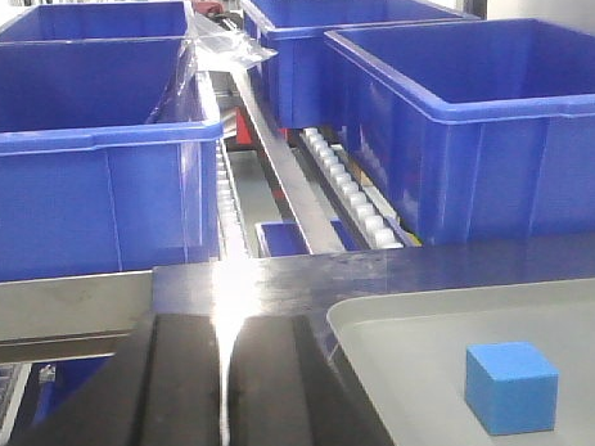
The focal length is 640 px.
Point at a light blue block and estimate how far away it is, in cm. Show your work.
Position in the image: (509, 387)
Endpoints: (512, 342), (512, 433)
Apparent size = 433 - 342 = 91 px
Real size ≈ 4.2 cm
Depth = focal length × real size / apparent size = 640 × 4.2 / 91 = 29.5 cm
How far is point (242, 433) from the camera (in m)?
0.09
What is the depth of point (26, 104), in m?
0.98
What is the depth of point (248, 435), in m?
0.09
